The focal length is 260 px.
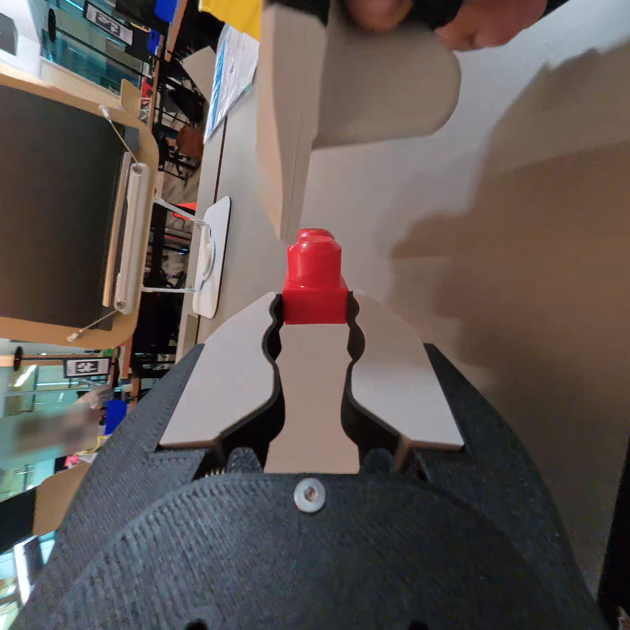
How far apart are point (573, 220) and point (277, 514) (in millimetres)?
157

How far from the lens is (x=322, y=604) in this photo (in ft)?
0.125

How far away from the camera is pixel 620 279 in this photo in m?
0.103

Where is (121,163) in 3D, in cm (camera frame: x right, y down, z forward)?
(-26.9, -21.0, 36.6)

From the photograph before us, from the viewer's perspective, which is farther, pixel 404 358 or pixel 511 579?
pixel 404 358

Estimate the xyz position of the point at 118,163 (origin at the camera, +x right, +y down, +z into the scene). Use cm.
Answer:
(-27.1, -20.9, 36.5)

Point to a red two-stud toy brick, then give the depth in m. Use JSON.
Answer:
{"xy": [315, 283], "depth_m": 0.124}

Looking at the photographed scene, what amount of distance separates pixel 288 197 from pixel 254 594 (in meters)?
0.090

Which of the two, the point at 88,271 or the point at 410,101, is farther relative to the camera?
the point at 88,271

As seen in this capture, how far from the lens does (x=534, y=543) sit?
4.7 centimetres

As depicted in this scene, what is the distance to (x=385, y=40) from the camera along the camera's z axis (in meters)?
0.072

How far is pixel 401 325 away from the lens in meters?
0.102

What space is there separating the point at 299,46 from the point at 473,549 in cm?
10.9

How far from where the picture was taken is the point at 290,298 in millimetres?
126

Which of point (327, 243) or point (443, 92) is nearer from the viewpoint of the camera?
point (443, 92)

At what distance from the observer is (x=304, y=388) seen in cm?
25.4

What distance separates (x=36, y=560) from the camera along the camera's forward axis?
1.453 m

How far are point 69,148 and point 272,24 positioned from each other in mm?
451

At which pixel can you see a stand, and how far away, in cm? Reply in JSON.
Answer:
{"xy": [68, 211], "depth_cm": 35.6}
